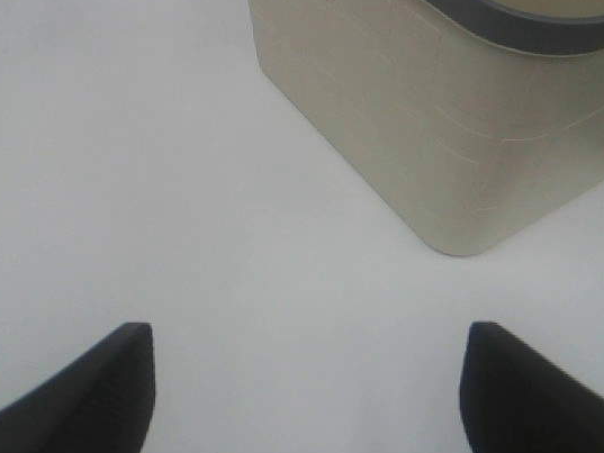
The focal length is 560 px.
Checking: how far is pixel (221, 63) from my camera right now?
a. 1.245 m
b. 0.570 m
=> b. 0.570 m
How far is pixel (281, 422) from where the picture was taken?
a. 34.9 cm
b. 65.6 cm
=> a. 34.9 cm
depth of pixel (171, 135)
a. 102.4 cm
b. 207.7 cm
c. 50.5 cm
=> c. 50.5 cm
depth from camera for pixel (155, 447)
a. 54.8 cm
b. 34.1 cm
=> b. 34.1 cm
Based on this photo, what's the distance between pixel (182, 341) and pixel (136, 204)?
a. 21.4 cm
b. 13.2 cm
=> b. 13.2 cm
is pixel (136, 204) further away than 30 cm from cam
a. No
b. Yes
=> b. Yes
